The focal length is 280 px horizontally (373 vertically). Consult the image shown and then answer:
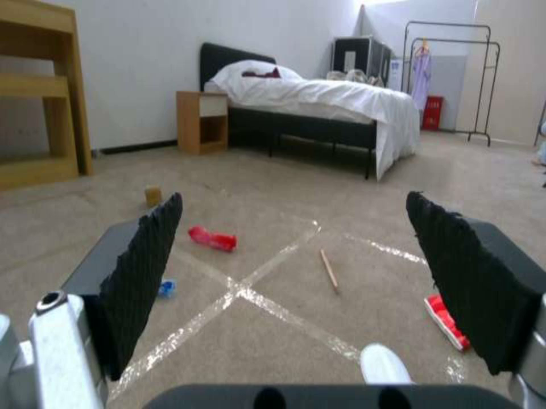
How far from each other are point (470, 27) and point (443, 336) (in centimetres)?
594.6

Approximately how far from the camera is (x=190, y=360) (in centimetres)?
66.6

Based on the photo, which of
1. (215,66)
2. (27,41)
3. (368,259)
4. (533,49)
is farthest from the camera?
(533,49)

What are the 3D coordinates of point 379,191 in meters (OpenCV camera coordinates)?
(0.726, -0.072, 1.914)

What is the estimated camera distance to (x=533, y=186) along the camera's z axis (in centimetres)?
229.2

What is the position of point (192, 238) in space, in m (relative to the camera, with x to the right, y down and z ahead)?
(-0.340, 0.105, 1.159)

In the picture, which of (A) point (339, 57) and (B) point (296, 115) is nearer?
(B) point (296, 115)

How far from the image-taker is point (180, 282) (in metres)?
0.93

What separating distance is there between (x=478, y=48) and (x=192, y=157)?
5364 millimetres

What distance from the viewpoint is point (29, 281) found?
889mm

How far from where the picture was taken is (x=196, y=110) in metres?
2.53

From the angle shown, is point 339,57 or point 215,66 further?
point 339,57

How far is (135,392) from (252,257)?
0.56 meters

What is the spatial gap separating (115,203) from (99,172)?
0.63 meters

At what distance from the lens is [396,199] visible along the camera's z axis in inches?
70.45

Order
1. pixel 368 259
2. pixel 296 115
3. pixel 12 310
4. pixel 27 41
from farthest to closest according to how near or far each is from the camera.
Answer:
pixel 296 115 > pixel 27 41 > pixel 368 259 > pixel 12 310

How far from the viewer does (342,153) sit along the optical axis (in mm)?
3082

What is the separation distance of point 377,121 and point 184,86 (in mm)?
1995

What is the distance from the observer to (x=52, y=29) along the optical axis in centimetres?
164.2

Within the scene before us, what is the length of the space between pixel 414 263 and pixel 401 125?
173.5 centimetres

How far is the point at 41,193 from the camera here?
155.8cm

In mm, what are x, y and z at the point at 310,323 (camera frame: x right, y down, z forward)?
(104, 254, 795)

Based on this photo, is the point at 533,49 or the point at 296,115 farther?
the point at 533,49
